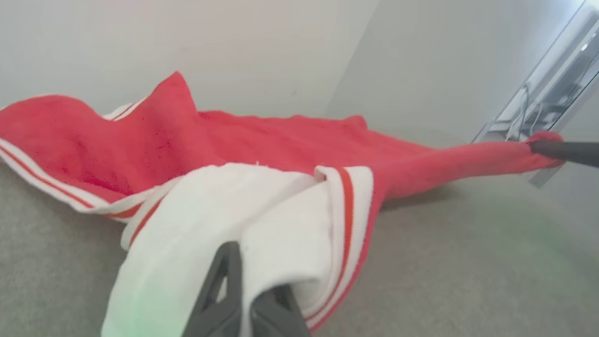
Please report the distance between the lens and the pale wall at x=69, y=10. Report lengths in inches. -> 15.0 in
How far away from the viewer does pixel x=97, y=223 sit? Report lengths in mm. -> 188 mm
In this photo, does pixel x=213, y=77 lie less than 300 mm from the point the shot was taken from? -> no
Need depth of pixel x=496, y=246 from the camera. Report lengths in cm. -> 34.9 cm
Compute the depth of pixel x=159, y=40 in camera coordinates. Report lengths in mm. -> 462 mm
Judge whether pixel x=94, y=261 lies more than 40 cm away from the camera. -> no
